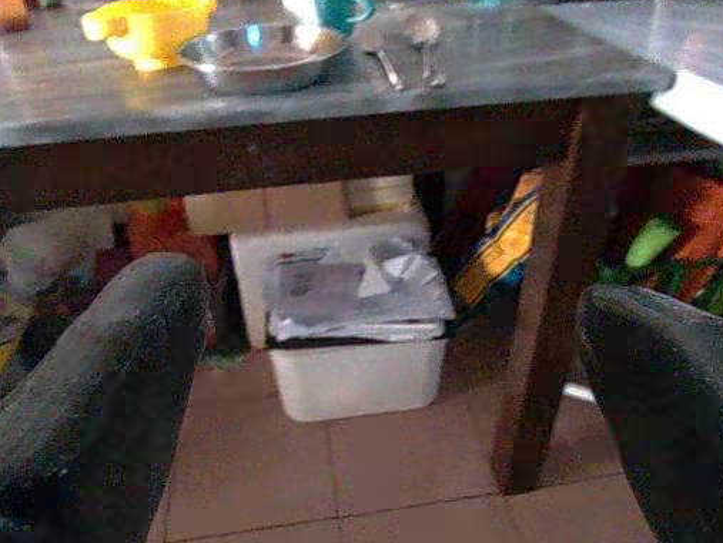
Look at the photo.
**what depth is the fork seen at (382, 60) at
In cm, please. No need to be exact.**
56cm

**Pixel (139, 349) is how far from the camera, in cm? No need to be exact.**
7cm

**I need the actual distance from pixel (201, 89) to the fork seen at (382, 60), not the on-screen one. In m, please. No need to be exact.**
0.18m

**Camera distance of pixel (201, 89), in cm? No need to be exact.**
52cm

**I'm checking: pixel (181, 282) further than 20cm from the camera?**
nope

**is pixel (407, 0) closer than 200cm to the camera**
yep

